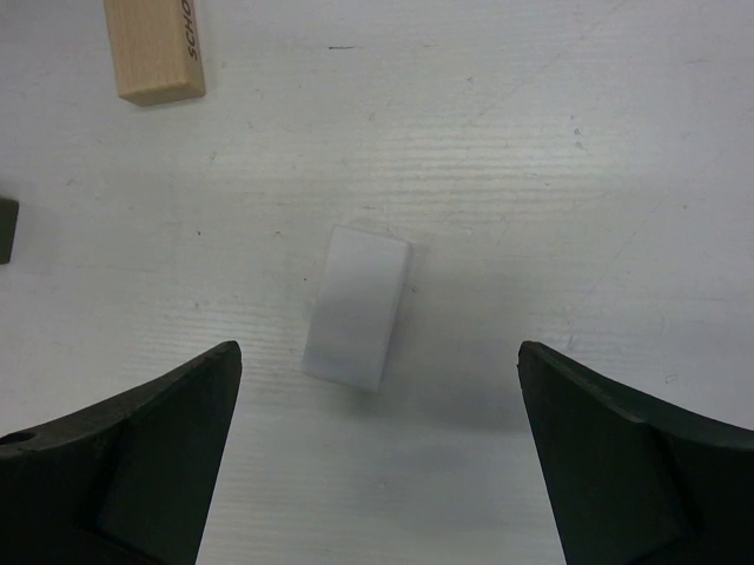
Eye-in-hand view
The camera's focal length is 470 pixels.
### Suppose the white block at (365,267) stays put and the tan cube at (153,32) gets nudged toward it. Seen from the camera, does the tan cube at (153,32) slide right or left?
Right.

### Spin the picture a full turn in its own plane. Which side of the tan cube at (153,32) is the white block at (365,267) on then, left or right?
Right.

